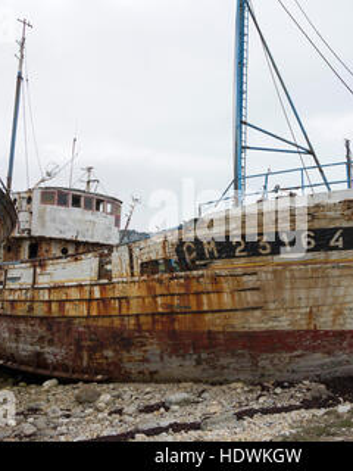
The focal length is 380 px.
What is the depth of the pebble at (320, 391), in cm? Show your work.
Endpoints: (309, 391), (330, 391)
Physical span ≈ 34.8 cm
Apparent span = 330 - 309 = 21 px
Depth = focal length * physical span / apparent span = 380 * 34.8 / 21 = 629.7 cm
